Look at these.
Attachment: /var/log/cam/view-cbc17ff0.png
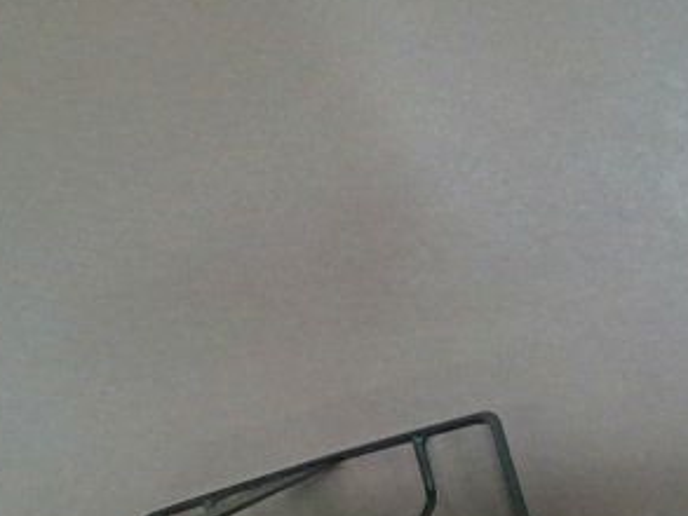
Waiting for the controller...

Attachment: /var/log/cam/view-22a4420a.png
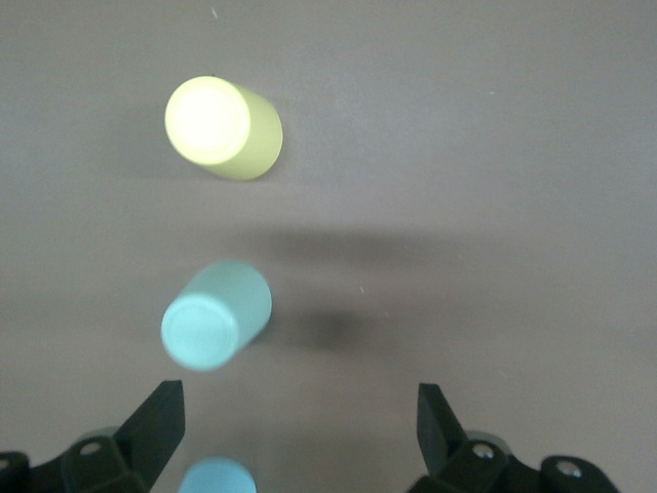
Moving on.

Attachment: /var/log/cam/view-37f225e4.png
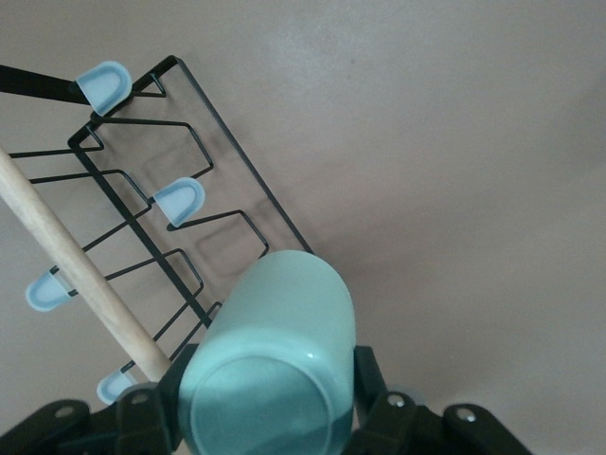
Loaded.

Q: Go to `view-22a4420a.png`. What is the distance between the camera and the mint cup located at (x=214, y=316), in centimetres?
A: 27.8
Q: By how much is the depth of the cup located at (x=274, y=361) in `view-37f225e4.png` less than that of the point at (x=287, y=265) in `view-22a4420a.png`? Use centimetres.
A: 24.3
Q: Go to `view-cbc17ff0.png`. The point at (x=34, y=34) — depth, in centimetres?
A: 36.3
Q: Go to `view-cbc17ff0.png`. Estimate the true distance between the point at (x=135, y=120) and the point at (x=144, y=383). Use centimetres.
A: 9.6
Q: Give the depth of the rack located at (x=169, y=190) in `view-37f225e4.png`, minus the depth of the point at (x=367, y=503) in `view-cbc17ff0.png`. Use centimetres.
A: -12.1
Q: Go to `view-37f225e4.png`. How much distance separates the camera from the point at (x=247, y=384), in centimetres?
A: 11.5
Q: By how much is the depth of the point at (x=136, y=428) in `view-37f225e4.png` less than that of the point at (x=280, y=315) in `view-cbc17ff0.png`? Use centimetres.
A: 22.8
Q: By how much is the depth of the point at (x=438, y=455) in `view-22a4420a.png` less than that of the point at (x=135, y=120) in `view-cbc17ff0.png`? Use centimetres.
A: 22.9
